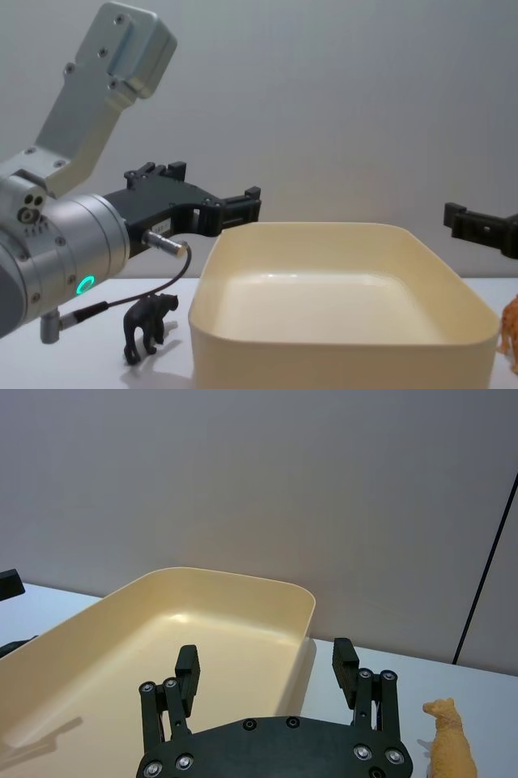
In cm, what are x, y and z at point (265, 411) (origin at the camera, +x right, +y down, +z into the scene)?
(0.9, -19.0, 34.9)

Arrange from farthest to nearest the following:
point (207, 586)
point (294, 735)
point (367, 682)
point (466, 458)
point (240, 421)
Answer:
point (207, 586) > point (240, 421) > point (466, 458) > point (367, 682) > point (294, 735)

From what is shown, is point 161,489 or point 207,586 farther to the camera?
point 207,586

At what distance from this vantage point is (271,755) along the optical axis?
10.4 cm

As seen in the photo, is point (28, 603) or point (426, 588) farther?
point (28, 603)

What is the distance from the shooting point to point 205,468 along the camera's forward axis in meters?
0.400

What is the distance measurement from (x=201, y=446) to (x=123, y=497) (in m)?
0.149

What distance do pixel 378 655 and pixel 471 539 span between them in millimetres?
178

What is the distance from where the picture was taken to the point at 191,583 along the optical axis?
0.475 m

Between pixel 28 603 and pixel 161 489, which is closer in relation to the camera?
pixel 161 489

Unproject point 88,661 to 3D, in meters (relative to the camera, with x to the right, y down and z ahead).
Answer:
(-0.197, 0.090, 0.368)

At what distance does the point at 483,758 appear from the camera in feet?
0.961

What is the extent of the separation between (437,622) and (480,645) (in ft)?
0.190

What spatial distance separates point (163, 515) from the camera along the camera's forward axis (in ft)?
1.476

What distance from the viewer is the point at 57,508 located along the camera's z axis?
1.634 feet

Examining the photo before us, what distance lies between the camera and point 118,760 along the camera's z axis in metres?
0.284

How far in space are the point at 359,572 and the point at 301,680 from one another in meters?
0.150

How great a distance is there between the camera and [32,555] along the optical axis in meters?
0.559

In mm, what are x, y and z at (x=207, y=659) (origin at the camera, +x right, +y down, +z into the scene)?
(-63, 97, 406)

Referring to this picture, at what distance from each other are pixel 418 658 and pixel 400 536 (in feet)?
0.546

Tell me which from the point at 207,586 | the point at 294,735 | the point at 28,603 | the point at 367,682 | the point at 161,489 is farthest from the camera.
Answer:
the point at 28,603

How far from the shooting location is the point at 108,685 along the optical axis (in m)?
0.360

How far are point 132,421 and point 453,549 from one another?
0.415m
